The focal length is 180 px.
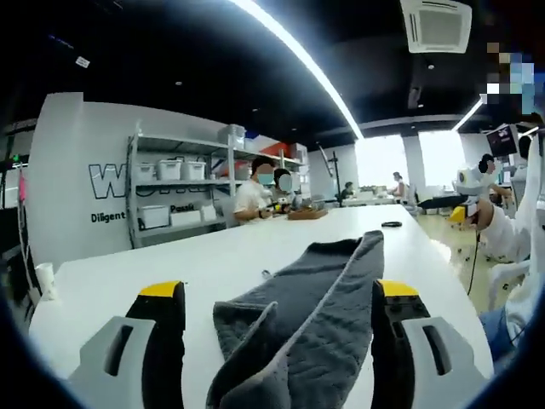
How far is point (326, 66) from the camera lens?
2278 millimetres

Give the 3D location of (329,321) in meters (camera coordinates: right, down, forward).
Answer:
(0.076, 0.165, 0.207)

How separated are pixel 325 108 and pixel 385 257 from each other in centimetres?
405.6

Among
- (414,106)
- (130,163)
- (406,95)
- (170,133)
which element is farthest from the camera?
(414,106)

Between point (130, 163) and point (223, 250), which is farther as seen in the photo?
point (130, 163)

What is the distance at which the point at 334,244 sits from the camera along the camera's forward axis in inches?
20.47

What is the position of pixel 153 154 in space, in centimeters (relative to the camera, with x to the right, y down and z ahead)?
(-182.8, -73.7, 218.4)

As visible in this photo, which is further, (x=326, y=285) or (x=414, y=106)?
(x=414, y=106)

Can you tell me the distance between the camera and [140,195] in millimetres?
2038

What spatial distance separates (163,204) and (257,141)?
113.05 inches

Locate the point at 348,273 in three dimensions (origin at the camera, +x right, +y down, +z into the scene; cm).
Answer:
(15.8, 15.1, 34.8)

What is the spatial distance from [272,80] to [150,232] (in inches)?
110.20

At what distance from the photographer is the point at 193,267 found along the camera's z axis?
1.613 ft

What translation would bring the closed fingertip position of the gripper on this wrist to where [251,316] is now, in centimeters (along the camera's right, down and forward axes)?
(-3.2, 11.0, 9.6)

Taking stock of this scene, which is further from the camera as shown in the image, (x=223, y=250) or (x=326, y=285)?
(x=223, y=250)

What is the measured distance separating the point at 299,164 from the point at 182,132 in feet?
10.312

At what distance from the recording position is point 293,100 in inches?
124.27

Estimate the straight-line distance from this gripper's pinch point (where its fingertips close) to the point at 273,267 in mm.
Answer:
377

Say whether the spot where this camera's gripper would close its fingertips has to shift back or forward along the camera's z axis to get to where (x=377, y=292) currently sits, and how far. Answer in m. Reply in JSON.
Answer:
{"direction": "back", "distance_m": 0.040}

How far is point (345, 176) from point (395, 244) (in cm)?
605.4

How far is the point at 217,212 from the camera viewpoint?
2891mm

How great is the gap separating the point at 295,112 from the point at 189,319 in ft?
13.556

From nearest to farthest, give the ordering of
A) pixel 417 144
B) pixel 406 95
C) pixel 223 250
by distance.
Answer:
pixel 223 250
pixel 406 95
pixel 417 144

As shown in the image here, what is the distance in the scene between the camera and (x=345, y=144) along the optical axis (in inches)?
233.51

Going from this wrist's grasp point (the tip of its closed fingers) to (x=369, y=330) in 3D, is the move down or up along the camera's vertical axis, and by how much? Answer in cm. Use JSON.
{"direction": "down", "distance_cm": 11.7}

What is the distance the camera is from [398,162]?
4.920 metres

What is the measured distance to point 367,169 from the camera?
219.58 inches
